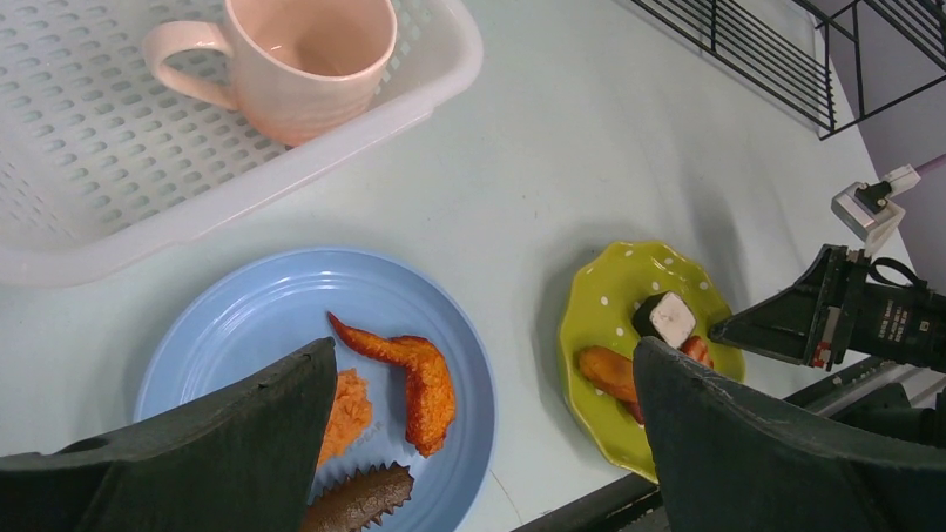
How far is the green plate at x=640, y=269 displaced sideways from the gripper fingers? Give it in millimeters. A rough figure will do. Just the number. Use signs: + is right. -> +133
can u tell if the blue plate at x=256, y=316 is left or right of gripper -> left
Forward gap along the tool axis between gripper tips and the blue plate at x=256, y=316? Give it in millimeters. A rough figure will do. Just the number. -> 94
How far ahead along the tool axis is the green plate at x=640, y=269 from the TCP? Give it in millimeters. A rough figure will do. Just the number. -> 210
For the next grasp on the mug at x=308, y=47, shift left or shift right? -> left
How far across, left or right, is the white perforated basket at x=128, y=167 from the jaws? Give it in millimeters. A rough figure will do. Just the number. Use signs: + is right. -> -207
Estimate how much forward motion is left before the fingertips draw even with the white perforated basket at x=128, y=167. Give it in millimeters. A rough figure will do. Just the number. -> 156
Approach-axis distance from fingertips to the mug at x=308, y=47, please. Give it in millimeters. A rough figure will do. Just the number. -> 263
